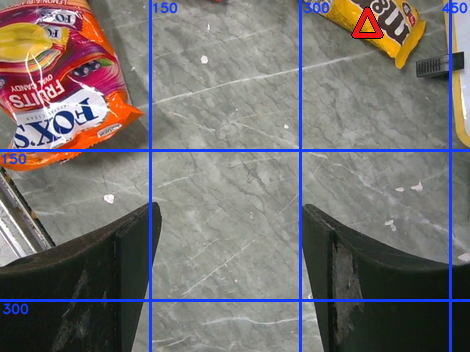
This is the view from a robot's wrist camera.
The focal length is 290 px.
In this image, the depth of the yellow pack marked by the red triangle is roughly 23 cm.
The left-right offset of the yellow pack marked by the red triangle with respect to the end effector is 10 cm to the right.
